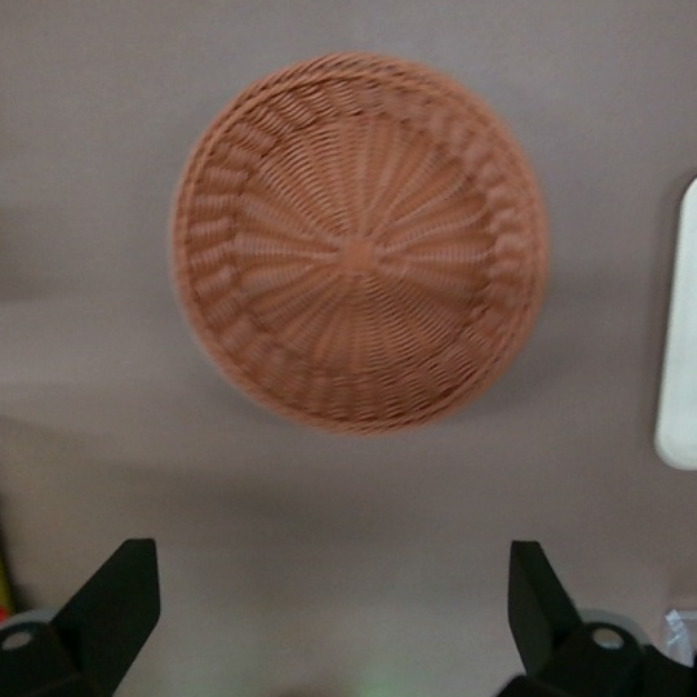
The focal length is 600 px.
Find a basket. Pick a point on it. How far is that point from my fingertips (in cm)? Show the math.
Where the fingertips would meet: at (338, 550), depth ~ 16.3 cm
Basket: at (359, 219), depth ~ 49.3 cm
Forward = object depth - fingertip depth = 49.3 - 16.3 = 33.0 cm
Right of the fingertips ~ -0.7 cm
Down from the fingertips ~ -16.8 cm
Distance = sqrt(forward**2 + right**2 + down**2) = sqrt(33.0**2 + (-0.7)**2 + (-16.8)**2) = 37.0 cm
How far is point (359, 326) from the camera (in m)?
0.521
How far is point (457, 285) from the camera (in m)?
0.502
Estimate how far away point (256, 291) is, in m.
0.518
